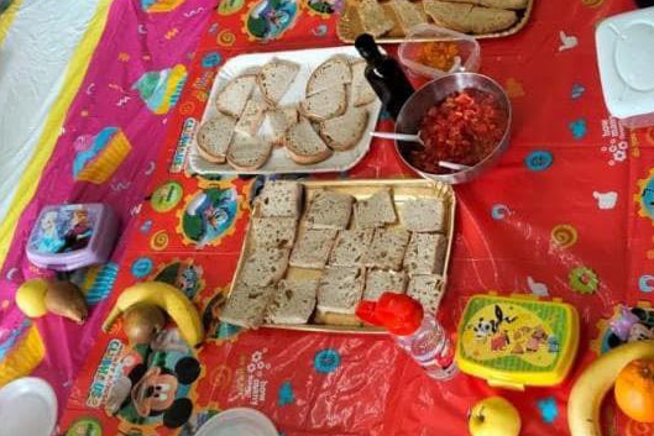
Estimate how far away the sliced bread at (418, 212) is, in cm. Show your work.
Endpoints: (398, 215), (446, 215)
True size ≈ 7.8 cm
Size in the image = 446 - 398 = 48 px
Focal length ≈ 740 px
Depth = focal length · true size / size in the image = 740 · 7.8 / 48 = 120.2 cm
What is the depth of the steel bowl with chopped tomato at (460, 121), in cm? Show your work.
Endpoints: (393, 126), (512, 126)
True size ≈ 19.9 cm
Size in the image = 512 - 393 = 119 px
Depth = focal length · true size / size in the image = 740 · 19.9 / 119 = 123.7 cm
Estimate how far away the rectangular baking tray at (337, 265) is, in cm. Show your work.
Endpoints: (239, 255), (450, 255)
True size ≈ 35.2 cm
Size in the image = 450 - 239 = 211 px
Depth = focal length · true size / size in the image = 740 · 35.2 / 211 = 123.5 cm
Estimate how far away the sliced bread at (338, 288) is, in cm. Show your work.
Endpoints: (318, 291), (363, 291)
True size ≈ 7.3 cm
Size in the image = 363 - 318 = 45 px
Depth = focal length · true size / size in the image = 740 · 7.3 / 45 = 120.0 cm
